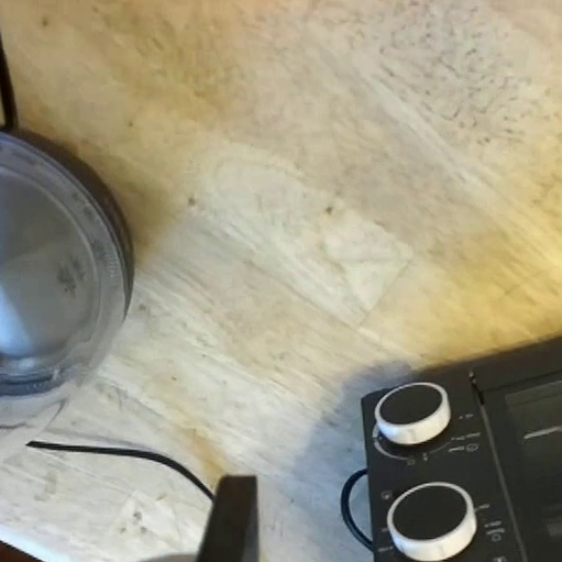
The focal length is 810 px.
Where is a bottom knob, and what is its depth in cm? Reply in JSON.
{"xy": [414, 411], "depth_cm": 47.6}
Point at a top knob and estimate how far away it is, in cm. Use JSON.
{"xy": [431, 522], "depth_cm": 40.9}
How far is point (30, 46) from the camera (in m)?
0.438
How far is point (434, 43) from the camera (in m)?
0.432
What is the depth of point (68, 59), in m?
0.441
